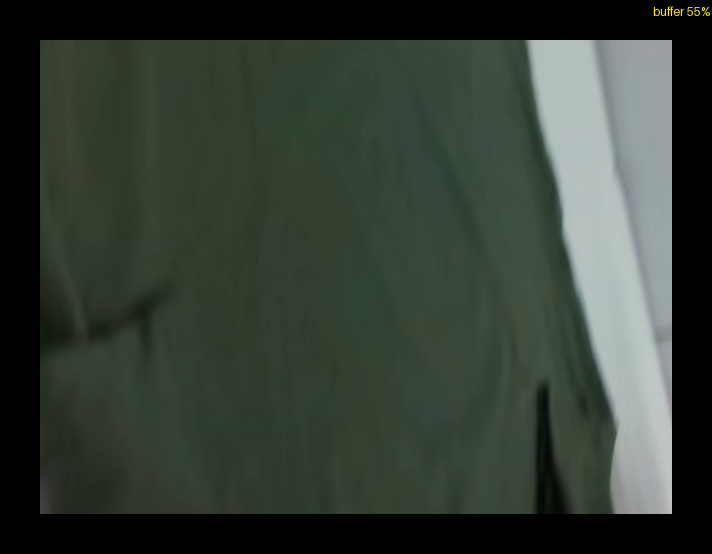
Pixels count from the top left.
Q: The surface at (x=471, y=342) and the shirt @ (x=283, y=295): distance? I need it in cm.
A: Best guess: 16.8 centimeters.
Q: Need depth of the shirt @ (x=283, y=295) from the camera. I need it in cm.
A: 30.5 centimeters or so.
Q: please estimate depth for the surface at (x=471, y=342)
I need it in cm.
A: It's roughly 44.5 centimeters from the lens.
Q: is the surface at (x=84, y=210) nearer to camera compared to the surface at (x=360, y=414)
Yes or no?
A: yes
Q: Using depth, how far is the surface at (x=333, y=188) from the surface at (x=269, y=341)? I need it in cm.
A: Around 9.2 centimeters, point to point.
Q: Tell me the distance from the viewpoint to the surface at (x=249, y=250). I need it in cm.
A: Somewhere near 29.5 centimeters.
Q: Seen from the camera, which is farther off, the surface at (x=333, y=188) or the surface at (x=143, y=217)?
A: The surface at (x=333, y=188) is further.
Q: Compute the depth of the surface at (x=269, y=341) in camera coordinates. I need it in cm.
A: I'd say 29.2 centimeters.
